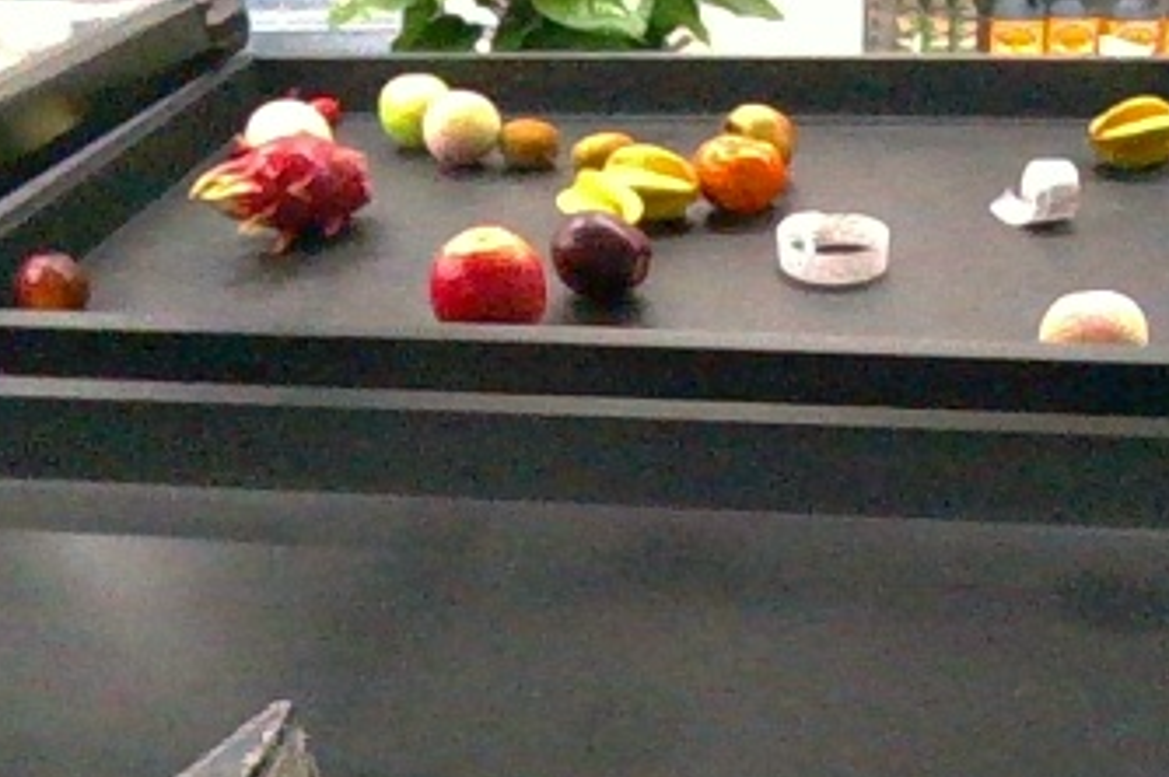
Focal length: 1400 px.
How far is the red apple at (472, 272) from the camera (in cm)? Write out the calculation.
True span ~ 8.8 cm
Edge pixels: (432, 271), (543, 276)
Apparent span = sqrt((543 - 432)**2 + (276 - 271)**2) = 111 px
Depth = focal length * true span / apparent span = 1400 * 8.8 / 111 = 111.0 cm
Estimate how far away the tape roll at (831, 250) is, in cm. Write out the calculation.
True span ~ 9.5 cm
Edge pixels: (778, 248), (887, 248)
Apparent span = 887 - 778 = 109 px
Depth = focal length * true span / apparent span = 1400 * 9.5 / 109 = 122.0 cm
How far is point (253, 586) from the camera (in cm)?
85.2
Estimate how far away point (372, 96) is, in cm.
160.6
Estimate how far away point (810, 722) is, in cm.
74.6
